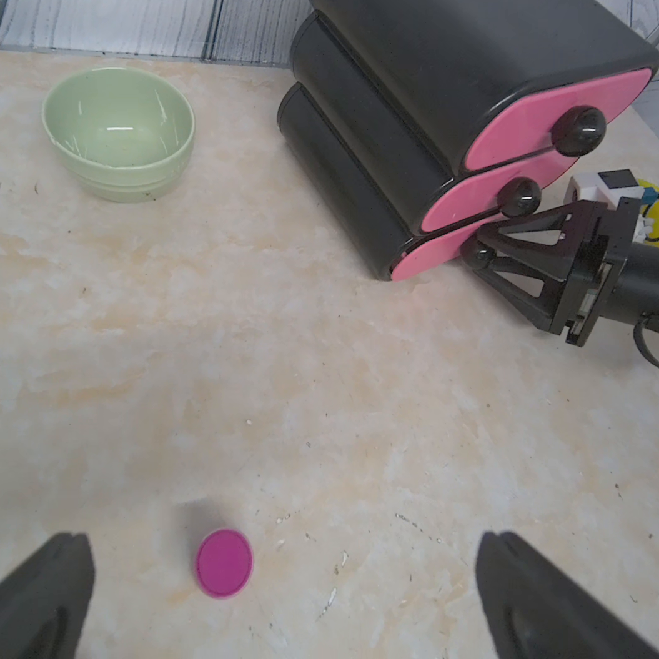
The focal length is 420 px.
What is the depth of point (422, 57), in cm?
26.3
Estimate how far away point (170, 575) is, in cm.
24.4
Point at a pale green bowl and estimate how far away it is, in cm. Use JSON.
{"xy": [118, 121], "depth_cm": 36.0}
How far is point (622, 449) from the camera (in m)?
0.34
